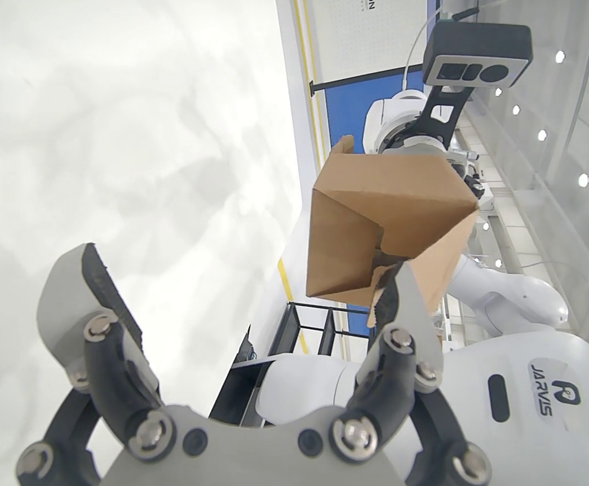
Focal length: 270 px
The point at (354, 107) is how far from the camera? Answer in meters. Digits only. 2.917
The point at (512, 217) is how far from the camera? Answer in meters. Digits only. 5.193
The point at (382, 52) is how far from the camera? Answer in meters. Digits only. 2.512
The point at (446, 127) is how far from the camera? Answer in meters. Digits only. 0.287
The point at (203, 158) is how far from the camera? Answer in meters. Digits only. 0.355
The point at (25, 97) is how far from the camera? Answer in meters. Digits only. 0.153
